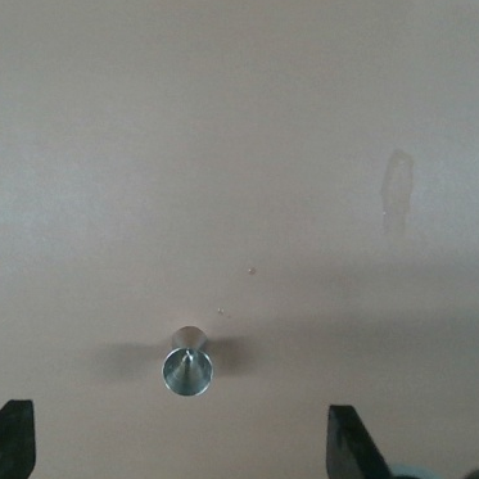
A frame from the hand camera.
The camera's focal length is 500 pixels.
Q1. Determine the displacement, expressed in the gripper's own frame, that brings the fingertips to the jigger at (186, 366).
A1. 1.5 centimetres to the left, then 9.1 centimetres down, then 32.0 centimetres forward

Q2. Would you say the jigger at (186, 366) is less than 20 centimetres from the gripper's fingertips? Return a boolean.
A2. False

